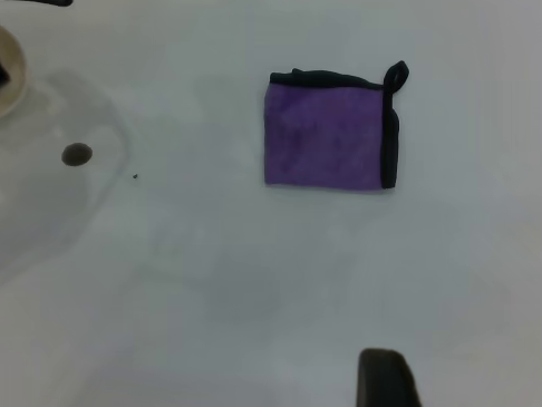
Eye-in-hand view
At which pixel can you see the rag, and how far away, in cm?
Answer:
[329, 137], 59.0 centimetres
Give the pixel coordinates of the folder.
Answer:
I don't see any folder in this image.
